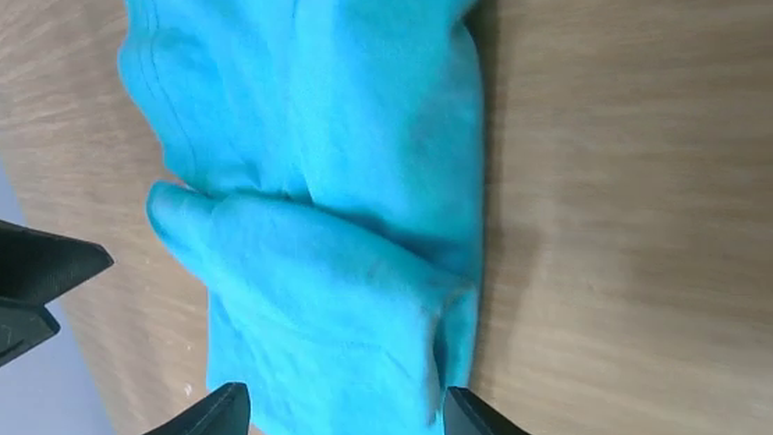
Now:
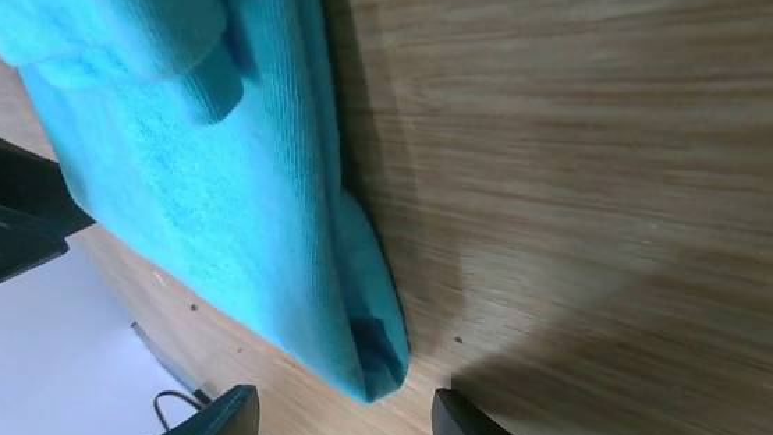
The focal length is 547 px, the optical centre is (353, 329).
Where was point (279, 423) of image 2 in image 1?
out of view
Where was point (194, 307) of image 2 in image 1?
out of view
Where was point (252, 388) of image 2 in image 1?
on the gripper
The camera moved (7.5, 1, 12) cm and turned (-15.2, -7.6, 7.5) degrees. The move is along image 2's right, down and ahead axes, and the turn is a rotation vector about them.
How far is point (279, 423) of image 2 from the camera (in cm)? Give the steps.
In image 1: out of view, so can't triangulate
Depth by eye ~ 40.4 cm
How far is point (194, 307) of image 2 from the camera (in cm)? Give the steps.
In image 1: out of view, so can't triangulate
Depth by eye ~ 35.7 cm
